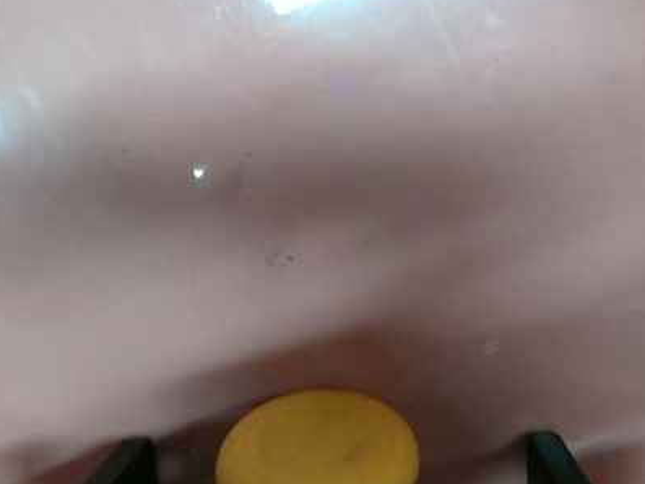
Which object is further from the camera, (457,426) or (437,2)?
(457,426)

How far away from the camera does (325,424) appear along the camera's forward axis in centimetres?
13.6

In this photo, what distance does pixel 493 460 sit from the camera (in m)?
0.145

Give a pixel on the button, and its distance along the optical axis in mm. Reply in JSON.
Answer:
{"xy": [319, 466], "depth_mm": 128}

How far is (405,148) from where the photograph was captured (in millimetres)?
127

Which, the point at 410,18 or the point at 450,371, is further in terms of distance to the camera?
the point at 450,371

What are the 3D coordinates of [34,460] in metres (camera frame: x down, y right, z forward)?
(0.051, -0.067, 0.155)

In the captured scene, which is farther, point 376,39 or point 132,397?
point 132,397

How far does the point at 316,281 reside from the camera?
0.448 feet

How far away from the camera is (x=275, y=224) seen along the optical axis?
0.439 feet

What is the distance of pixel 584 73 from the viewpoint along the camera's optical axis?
0.119m

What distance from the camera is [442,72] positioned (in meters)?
0.122

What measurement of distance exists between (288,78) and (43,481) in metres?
0.111

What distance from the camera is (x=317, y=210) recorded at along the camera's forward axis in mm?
132

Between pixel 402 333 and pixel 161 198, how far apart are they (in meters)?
0.059

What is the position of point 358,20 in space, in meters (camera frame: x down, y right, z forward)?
(-0.043, 0.007, 0.121)

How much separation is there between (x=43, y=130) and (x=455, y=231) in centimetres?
8.7
